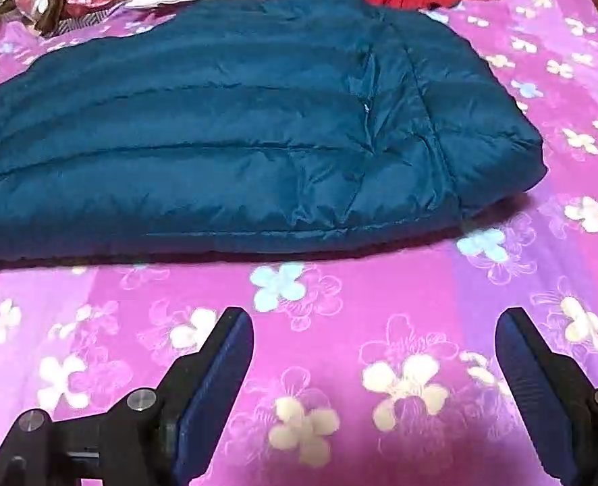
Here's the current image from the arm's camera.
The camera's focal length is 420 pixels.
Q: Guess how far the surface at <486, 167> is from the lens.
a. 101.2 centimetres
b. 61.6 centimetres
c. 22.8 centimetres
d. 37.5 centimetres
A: c
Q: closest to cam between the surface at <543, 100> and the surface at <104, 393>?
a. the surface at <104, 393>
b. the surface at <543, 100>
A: a
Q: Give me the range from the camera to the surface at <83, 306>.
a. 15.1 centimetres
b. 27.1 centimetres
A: b
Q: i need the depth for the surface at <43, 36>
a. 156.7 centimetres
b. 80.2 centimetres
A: b
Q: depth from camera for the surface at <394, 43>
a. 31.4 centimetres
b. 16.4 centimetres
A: a
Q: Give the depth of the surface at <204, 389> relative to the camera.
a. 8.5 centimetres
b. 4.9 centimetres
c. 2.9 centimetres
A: a
